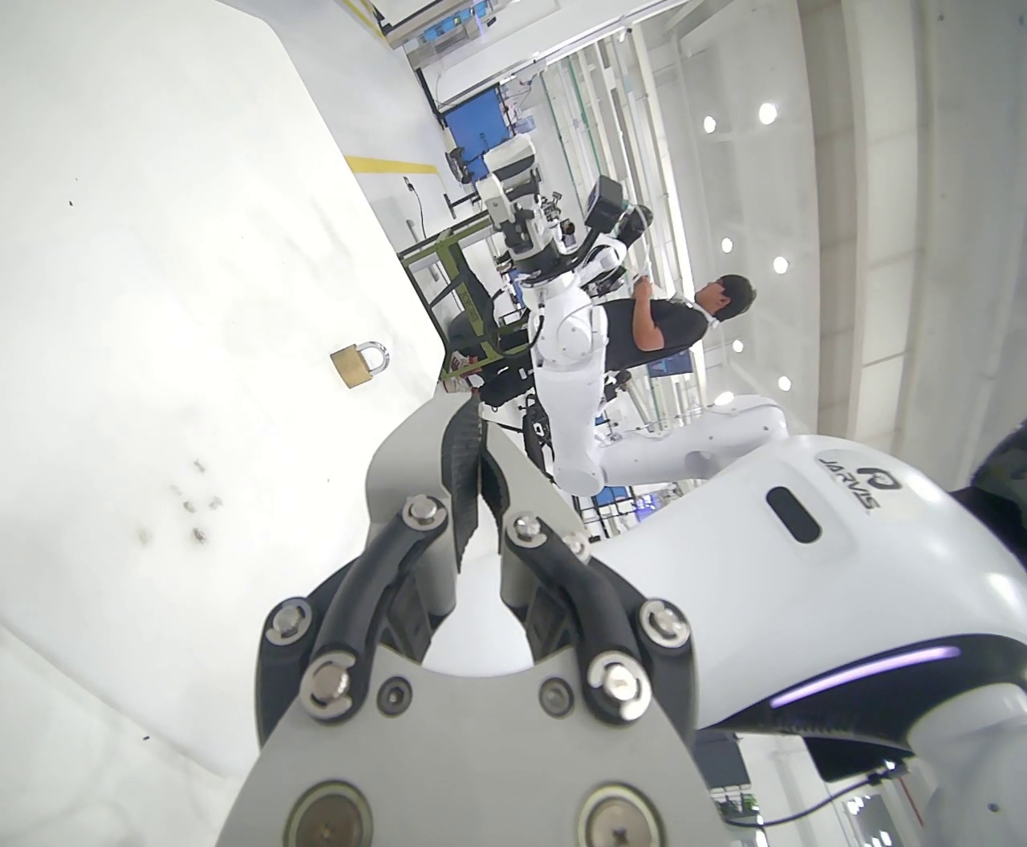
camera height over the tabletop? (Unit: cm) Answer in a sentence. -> The camera is at 24.9 centimeters.
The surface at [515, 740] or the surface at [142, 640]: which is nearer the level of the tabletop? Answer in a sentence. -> It's the surface at [142, 640].
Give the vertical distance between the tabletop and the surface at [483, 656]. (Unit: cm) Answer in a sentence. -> It's 6.5 centimeters up.
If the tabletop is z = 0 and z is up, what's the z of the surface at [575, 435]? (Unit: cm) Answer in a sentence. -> It's 21.4 centimeters up.
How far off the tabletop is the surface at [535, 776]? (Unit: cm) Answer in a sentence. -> It's 22.8 centimeters up.
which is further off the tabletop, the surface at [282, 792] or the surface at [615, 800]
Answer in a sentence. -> The surface at [615, 800] is higher.
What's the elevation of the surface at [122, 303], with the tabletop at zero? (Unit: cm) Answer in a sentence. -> It's 0.0 centimeters up.
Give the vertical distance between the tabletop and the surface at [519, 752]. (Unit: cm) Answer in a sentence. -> It's 22.6 centimeters up.
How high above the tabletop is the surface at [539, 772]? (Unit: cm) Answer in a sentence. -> It's 22.9 centimeters up.
